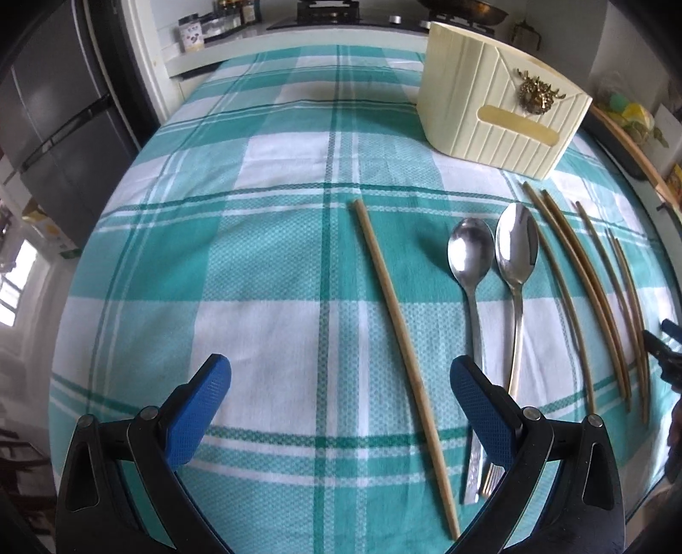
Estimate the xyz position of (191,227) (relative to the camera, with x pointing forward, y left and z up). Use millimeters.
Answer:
(180, 115, 43)

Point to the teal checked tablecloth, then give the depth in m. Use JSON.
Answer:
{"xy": [264, 264], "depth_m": 0.164}

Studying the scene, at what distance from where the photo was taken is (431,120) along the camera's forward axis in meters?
0.211

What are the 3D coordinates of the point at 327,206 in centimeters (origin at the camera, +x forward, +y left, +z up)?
(18.6, 0.8, 5.5)

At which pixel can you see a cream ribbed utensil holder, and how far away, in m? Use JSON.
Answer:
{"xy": [499, 106], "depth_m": 0.158}

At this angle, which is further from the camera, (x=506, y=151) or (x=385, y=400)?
(x=506, y=151)

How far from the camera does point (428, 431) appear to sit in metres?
0.115

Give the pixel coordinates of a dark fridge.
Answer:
[56,128]

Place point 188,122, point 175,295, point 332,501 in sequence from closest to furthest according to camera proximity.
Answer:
point 332,501, point 175,295, point 188,122

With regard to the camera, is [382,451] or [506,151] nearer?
[382,451]

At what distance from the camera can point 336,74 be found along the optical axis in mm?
326

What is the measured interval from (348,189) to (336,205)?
0.020 metres

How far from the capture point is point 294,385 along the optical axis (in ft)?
0.427

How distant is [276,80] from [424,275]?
1.259 ft

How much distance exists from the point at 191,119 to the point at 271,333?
1.091 ft

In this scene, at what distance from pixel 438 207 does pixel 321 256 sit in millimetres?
100

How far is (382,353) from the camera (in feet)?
0.454

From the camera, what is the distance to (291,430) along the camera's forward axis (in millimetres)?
119

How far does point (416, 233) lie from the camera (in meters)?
0.176

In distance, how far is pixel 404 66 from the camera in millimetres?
364

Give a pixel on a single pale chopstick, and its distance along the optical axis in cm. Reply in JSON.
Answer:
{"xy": [408, 353], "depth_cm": 13.6}
